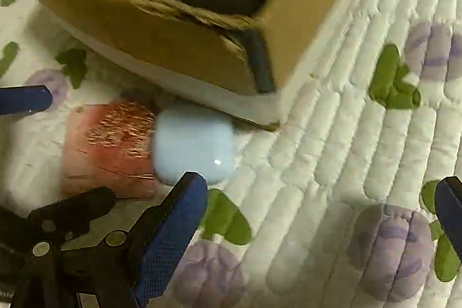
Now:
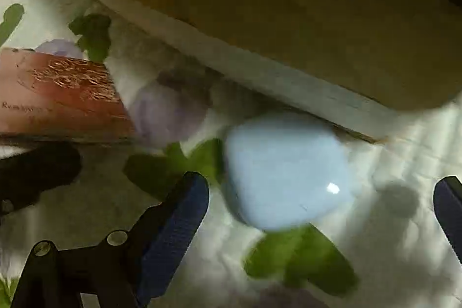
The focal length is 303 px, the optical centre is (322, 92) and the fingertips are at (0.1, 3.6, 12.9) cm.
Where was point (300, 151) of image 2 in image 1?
[194, 135]
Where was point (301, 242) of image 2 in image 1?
[214, 204]
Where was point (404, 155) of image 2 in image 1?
[294, 139]
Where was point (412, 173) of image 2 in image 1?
[299, 152]
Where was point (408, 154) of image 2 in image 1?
[297, 137]
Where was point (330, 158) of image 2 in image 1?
[218, 140]
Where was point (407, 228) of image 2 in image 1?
[294, 194]
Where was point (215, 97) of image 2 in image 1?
[159, 104]
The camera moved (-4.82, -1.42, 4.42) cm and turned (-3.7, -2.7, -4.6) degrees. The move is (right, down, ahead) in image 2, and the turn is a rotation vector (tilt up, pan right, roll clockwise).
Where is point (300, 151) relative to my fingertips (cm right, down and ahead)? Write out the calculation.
Match in image 1: (194, 135)
Lens distortion: too large to triangulate
Estimated depth ≈ 11.5 cm
Right of the camera = (x − centre x) × depth ÷ focal length = (300 − 322) × 11.5 ÷ 303 = -0.8 cm
Down from the camera = (y − centre y) × depth ÷ focal length = (151 − 92) × 11.5 ÷ 303 = 2.2 cm
From the fingertips = (right, down, depth) − fingertips = (-0.8, 2.2, 11.5) − (0.1, 3.6, 12.9) = (-0.9, -1.4, -1.4) cm
Would the fingertips close on that exact spot? maybe
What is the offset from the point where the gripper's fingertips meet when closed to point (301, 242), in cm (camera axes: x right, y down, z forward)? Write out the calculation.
Match in image 1: (214, 204)
Lens distortion: too large to triangulate
Estimated depth ≈ 11.3 cm
Right of the camera ≈ -0.9 cm
Down from the camera ≈ 6.1 cm
From the fingertips = (right, down, depth) − fingertips = (-0.9, 6.1, 11.3) − (0.1, 3.6, 12.9) = (-1.0, 2.5, -1.6) cm
Would the fingertips close on that exact spot? no
